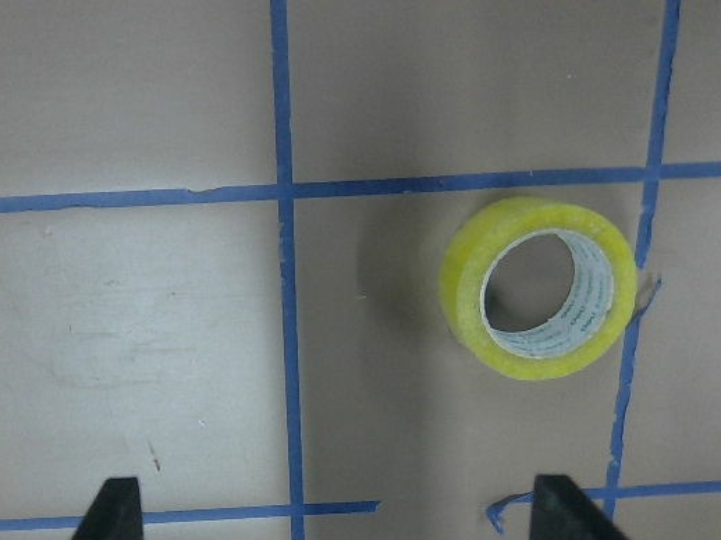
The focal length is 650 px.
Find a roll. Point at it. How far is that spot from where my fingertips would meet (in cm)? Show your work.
Where the fingertips would meet: pixel (335, 489), depth ≈ 15.9 cm
Roll: pixel (590, 320), depth ≈ 41.6 cm
Ahead = object depth − fingertip depth = 41.6 − 15.9 = 25.7 cm
Right of the fingertips ≈ 18.2 cm
Down from the fingertips ≈ -4.6 cm
Straight-line distance = √(ahead² + right² + down²) = √(25.7² + 18.2² + (-4.6)²) = 31.8 cm
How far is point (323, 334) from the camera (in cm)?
45.2
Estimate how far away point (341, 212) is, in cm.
42.7
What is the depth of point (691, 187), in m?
0.430
